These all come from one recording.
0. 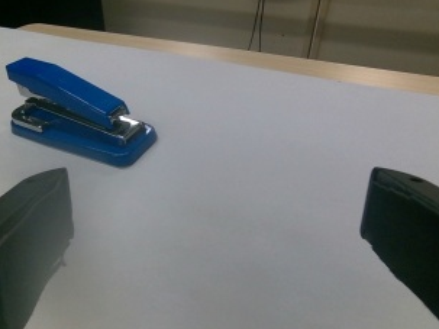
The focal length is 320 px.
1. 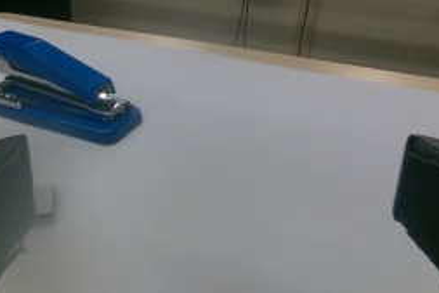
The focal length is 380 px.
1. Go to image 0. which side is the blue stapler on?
left
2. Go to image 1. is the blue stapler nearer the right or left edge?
left
